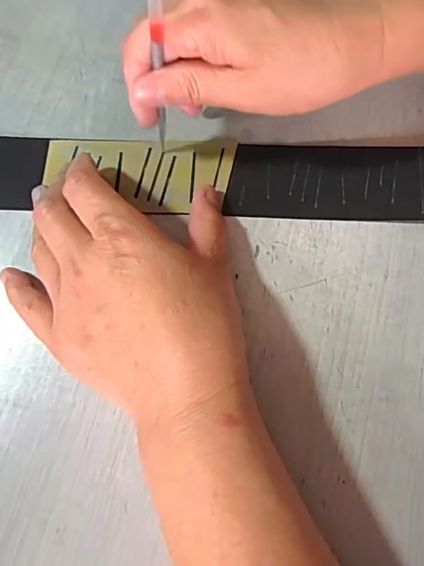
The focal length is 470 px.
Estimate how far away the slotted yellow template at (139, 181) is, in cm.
29.5
